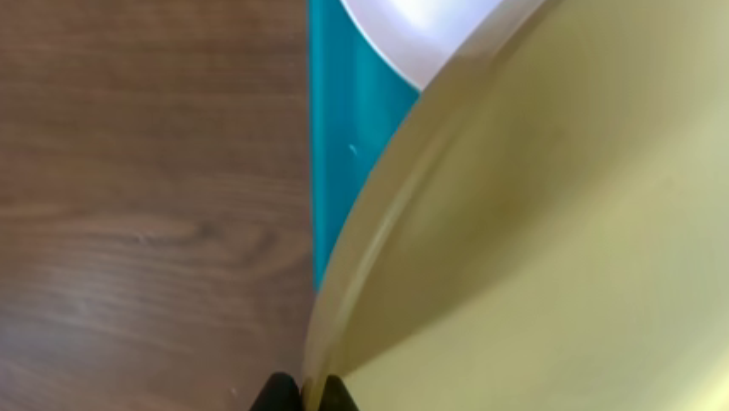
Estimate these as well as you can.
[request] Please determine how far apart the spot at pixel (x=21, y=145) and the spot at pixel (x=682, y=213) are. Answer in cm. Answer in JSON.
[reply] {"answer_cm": 33.0}
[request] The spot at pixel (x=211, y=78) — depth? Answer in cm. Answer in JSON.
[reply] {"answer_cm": 25.3}
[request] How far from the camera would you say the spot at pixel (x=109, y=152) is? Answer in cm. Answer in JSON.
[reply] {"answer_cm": 28.6}
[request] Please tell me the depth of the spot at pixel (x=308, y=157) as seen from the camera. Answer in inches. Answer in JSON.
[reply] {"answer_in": 9.7}
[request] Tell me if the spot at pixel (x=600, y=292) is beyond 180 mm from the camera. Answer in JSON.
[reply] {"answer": false}
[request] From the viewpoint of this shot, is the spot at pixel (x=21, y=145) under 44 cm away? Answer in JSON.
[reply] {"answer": true}
